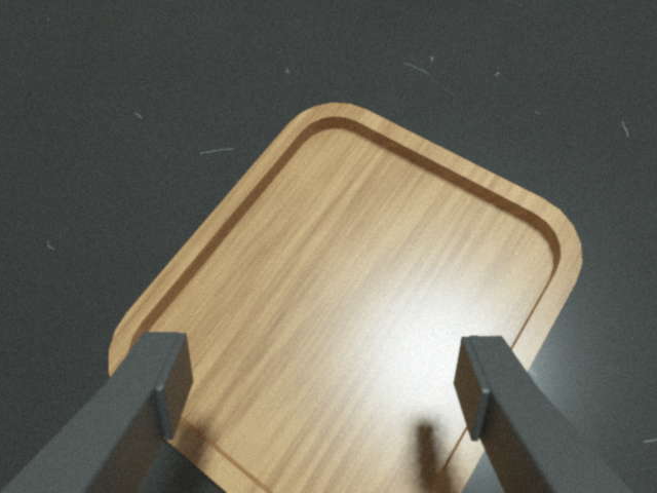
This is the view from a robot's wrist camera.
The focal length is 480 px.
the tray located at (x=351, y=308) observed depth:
18.4 cm
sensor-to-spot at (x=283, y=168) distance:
21.2 cm
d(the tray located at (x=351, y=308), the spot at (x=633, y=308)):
10.5 cm
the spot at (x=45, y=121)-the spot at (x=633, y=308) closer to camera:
the spot at (x=633, y=308)
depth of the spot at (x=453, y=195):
19.9 cm
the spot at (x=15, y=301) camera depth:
20.3 cm
